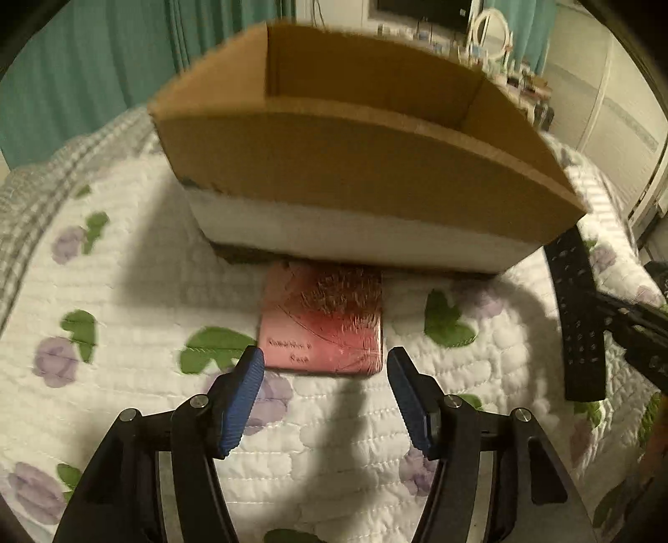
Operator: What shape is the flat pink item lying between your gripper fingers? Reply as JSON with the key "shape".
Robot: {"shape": "square"}
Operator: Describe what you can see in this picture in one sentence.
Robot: A gripper with two blue-padded fingers is positioned over a bed with a quilted floral cover, facing a flat pink case and an open cardboard box, with a black perforated object to the right and teal curtains in the background.
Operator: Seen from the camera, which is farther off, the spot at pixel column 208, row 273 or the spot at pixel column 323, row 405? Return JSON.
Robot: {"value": "spot at pixel column 208, row 273"}
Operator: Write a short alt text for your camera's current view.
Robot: Gripper reaching toward pink case on floral bedspread
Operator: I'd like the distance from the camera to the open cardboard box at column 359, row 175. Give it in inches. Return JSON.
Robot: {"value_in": 3.4}
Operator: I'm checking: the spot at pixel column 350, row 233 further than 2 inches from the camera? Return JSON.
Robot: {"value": true}
